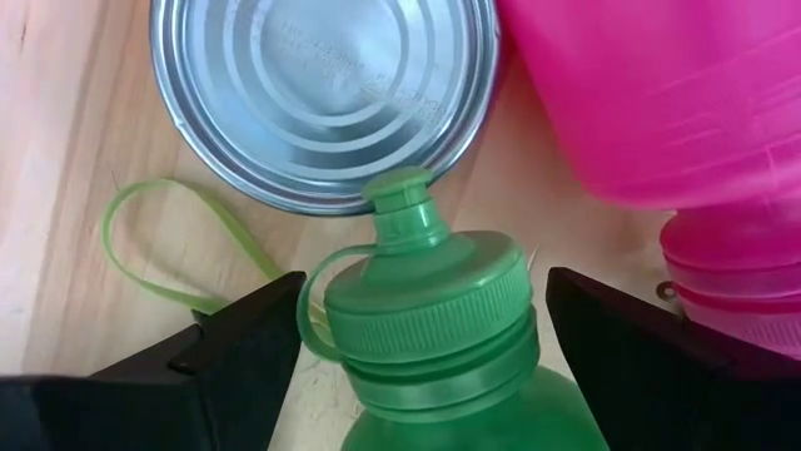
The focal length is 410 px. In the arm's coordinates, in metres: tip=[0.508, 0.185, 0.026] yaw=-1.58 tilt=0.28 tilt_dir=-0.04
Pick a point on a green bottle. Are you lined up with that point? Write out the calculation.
Green bottle: at (432, 307)
Spot straight below the gripper: (438, 293)
Error right in the image ≈ -0.003 m
Error up in the image ≈ 0.002 m
Image right, in the arm's axes = (cos(yaw), sin(yaw)) = (cos(-1.58), sin(-1.58)) = (-0.009, -1.000)
Image up, in the arm's axes = (-sin(yaw), cos(yaw)) = (1.000, -0.009)
Move = error right × image right + error up × image up = -0.003 × (-0.009, -1.000) + 0.002 × (1.000, -0.009) = (0.002, 0.003) m
New position = tip + move = (0.508, 0.185) + (0.002, 0.003) = (0.510, 0.188) m
Distance to move = √(0.002² + 0.003²) = 0.004 m
Lined up (within 0.02 m)? 0.004 < 0.02, so yes
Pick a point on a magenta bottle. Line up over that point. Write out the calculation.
Magenta bottle: at (652, 102)
Spot straight below the gripper: (438, 293)
Error right in the image ≈ 0.043 m
Error up in the image ≈ 0.045 m
Image right, in the arm's axes = (cos(yaw), sin(yaw)) = (cos(-1.58), sin(-1.58)) = (-0.009, -1.000)
Image up, in the arm's axes = (-sin(yaw), cos(yaw)) = (1.000, -0.009)
Move = error right × image right + error up × image up = 0.043 × (-0.009, -1.000) + 0.045 × (1.000, -0.009) = (0.045, -0.043) m
New position = tip + move = (0.508, 0.185) + (0.045, -0.043) = (0.553, 0.142) m
Distance to move = √(0.045² + (-0.043)²) = 0.062 m
Already lined up (within 0.02 m)? 0.062 ≥ 0.02, so no
